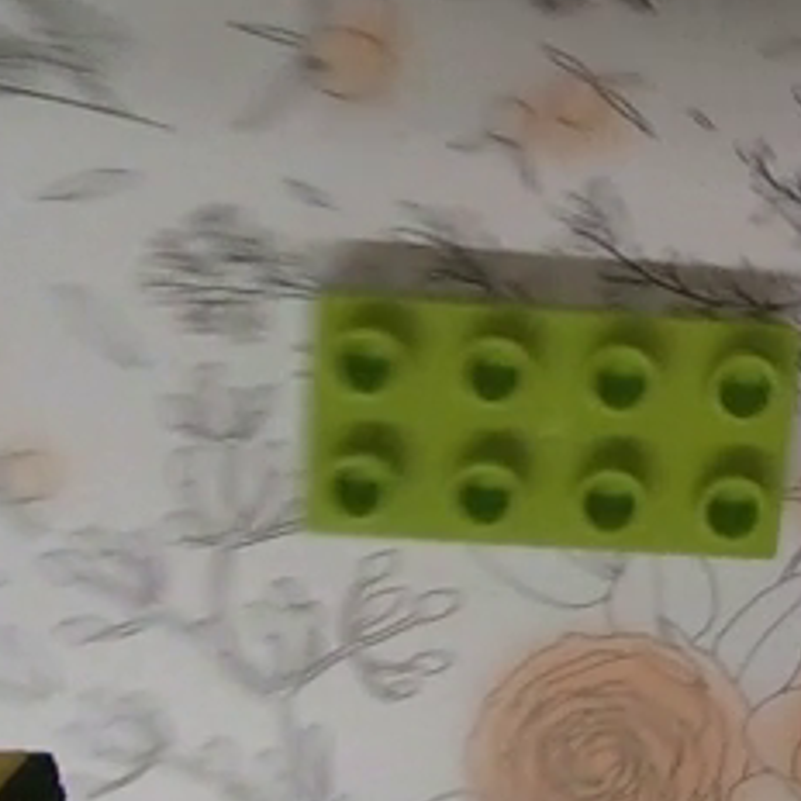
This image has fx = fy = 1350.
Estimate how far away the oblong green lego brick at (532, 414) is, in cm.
17.5
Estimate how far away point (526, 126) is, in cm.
17.9
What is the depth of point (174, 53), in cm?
17.4
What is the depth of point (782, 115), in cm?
18.2
